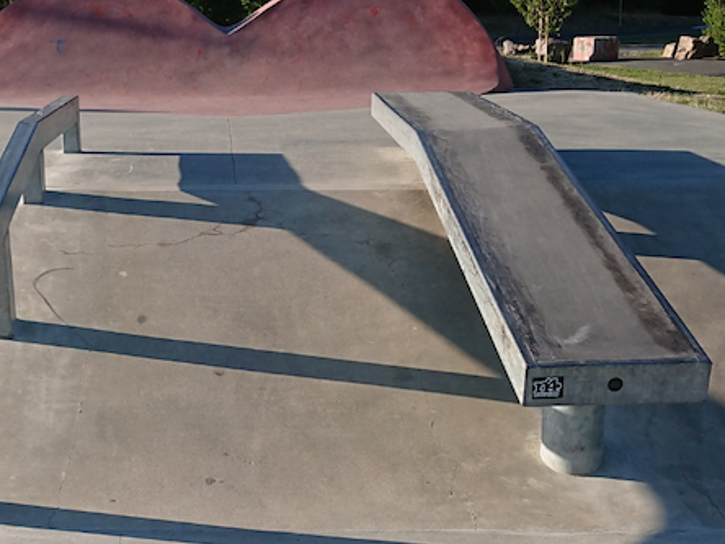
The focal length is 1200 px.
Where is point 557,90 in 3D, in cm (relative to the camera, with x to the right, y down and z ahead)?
(241, -226, 1558)

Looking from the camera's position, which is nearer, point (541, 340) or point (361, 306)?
point (541, 340)

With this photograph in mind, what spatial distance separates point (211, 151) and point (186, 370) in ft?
11.9

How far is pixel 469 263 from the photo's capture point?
5172 mm

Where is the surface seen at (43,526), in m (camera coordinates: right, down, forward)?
(-1.24, 0.99, 4.49)

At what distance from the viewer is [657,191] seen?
7.37 meters

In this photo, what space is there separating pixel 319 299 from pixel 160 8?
8.71m

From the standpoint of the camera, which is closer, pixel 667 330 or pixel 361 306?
pixel 667 330

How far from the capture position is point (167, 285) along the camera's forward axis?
6.26 meters

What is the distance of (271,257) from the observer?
6.52m

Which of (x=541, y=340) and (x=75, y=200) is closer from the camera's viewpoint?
(x=541, y=340)

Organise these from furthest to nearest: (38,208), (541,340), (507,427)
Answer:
(38,208), (507,427), (541,340)

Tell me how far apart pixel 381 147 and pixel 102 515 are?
483 centimetres

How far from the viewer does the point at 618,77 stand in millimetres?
22058

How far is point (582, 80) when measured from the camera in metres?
18.7

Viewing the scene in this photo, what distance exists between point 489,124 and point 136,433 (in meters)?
3.00

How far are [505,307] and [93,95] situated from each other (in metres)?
9.39

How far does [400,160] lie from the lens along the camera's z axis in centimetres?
834

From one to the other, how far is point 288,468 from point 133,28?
9.80 meters

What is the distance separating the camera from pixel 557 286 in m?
5.07

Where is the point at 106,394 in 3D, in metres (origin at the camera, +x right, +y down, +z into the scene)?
(-1.18, 0.56, 5.40)

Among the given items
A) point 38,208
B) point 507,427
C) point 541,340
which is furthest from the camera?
point 38,208

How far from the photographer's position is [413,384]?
5.65 m
